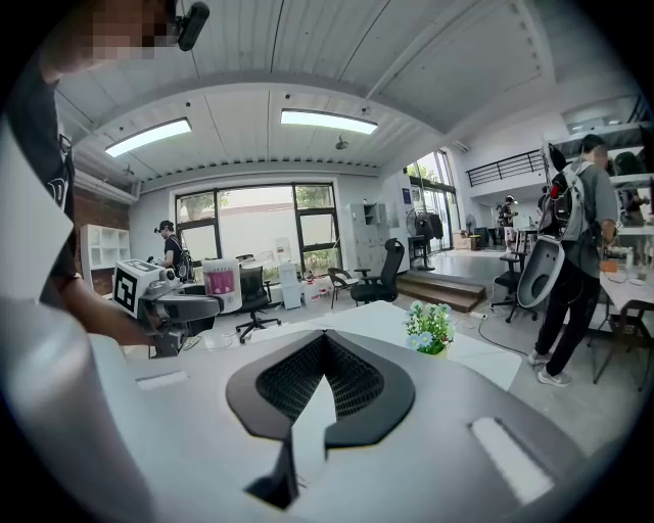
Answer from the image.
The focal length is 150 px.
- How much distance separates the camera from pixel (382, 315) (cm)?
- 68 cm
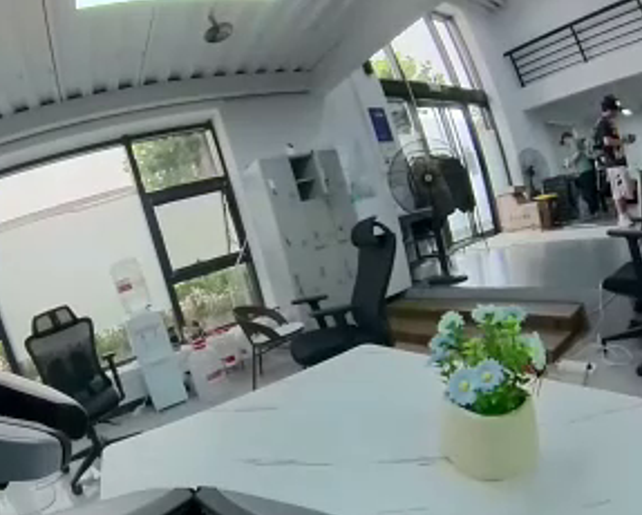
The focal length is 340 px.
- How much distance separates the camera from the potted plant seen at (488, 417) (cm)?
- 36 cm
